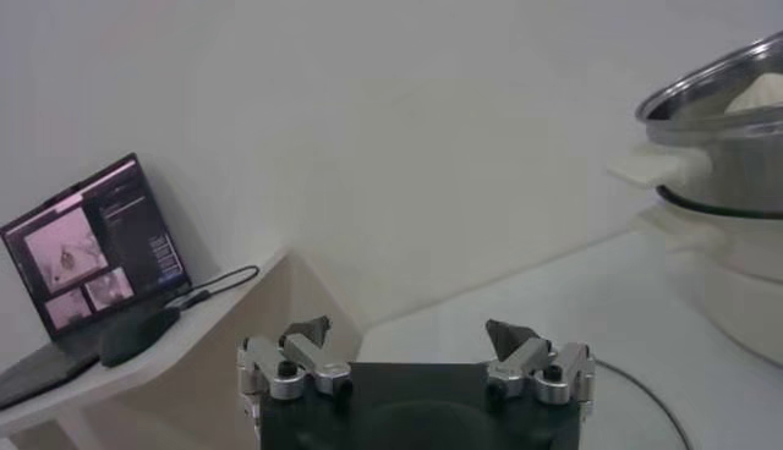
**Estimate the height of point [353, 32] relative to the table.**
0.45 meters

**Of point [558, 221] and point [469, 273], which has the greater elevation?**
point [558, 221]

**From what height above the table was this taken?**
0.32 meters

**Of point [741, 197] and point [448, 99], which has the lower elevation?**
point [741, 197]

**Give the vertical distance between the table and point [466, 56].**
0.34 meters

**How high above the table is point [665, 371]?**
0.00 meters

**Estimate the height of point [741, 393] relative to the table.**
0.00 meters

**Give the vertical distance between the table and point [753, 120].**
0.22 meters

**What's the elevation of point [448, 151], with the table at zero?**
0.23 meters

